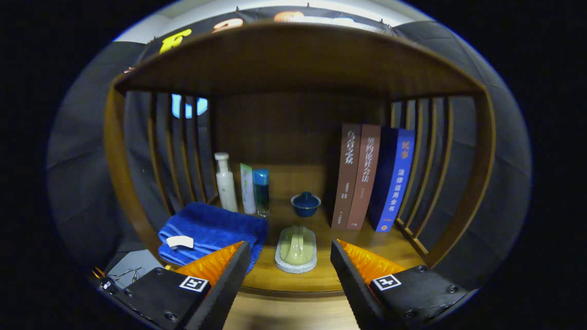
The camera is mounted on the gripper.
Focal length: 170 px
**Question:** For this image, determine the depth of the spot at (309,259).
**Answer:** About 230 mm.

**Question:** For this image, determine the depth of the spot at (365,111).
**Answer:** About 427 mm.

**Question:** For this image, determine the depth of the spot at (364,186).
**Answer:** About 315 mm.

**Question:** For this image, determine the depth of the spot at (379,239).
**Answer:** About 300 mm.

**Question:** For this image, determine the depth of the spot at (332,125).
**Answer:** About 444 mm.

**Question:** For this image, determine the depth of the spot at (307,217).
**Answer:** About 401 mm.

